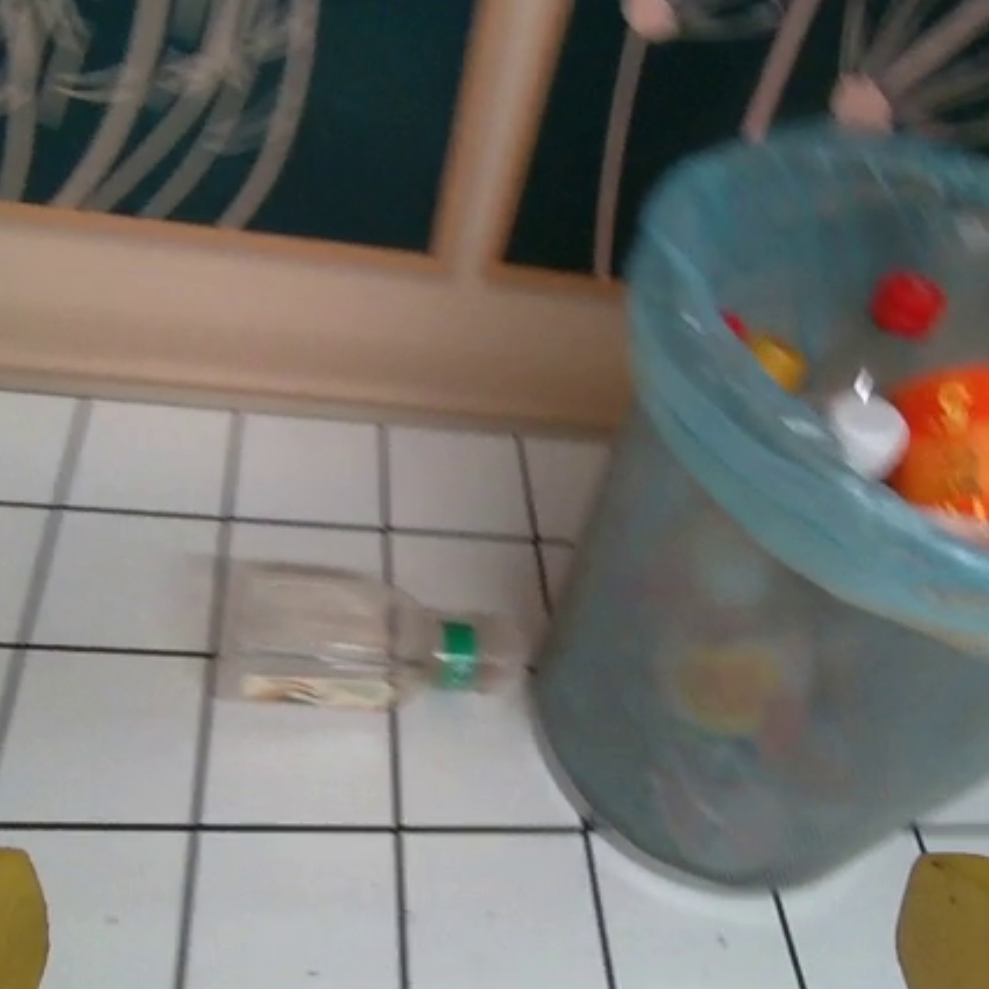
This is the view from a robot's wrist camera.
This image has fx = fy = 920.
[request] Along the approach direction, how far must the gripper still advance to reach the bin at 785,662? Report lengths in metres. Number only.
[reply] 0.210
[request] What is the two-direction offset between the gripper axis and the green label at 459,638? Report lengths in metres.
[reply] left: 0.003, down: 0.183
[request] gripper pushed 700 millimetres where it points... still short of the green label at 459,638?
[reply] no
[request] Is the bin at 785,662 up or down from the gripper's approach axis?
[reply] down
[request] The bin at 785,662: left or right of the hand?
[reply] right
